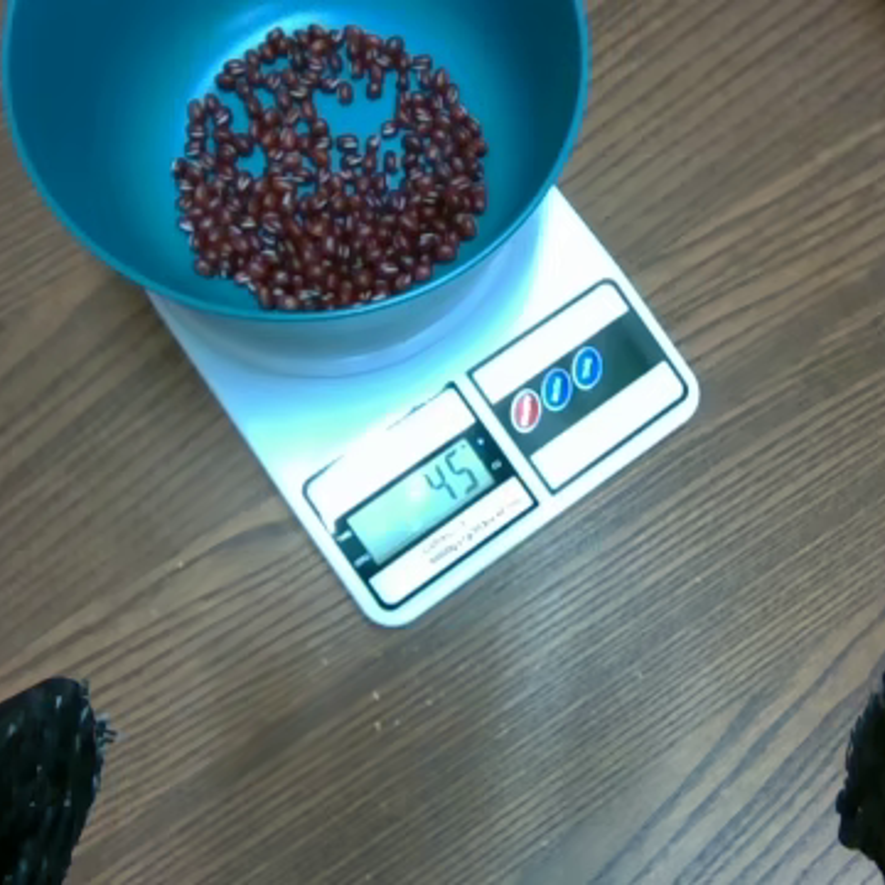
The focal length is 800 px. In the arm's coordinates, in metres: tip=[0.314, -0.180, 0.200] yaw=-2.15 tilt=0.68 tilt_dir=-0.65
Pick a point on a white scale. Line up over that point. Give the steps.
White scale: at (431, 433)
Spot straight below the gripper: (453, 658)
Gap right in the picture ≈ -0.011 m
Gap up in the picture ≈ 0.080 m
Picture right, in the arm's axes = (cos(yaw), sin(yaw)) = (cos(-2.15), sin(-2.15)) = (-0.547, -0.837)
Picture up, in the arm's axes = (-sin(yaw), cos(yaw)) = (0.837, -0.547)
Move = gap right · picture right + gap up · picture up = -0.011 · (-0.547, -0.837) + 0.080 · (0.837, -0.547) = (0.073, -0.035) m
Goal = tip + move = (0.314, -0.180) + (0.073, -0.035) = (0.387, -0.215) m
Length of the move = √(0.073² + (-0.035)²) = 0.081 m
Lined up already (within 0.02 m)? 0.081 ≥ 0.02, so no
